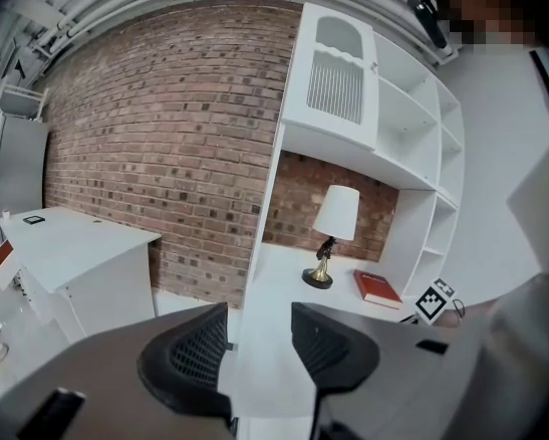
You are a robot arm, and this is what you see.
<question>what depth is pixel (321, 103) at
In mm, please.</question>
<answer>The distance from the camera to pixel (321, 103) is 383 millimetres.</answer>
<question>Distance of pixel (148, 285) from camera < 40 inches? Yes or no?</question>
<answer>Yes</answer>
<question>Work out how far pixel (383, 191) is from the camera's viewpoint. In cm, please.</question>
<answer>The camera is separated from pixel (383, 191) by 78.9 centimetres.</answer>
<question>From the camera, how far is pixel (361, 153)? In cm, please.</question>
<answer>Relative to the camera, pixel (361, 153) sits at a depth of 46.8 centimetres.</answer>
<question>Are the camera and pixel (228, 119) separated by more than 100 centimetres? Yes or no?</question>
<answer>No</answer>
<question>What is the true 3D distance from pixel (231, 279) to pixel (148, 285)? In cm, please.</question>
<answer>The direct distance between pixel (231, 279) and pixel (148, 285) works out to 48.5 centimetres.</answer>
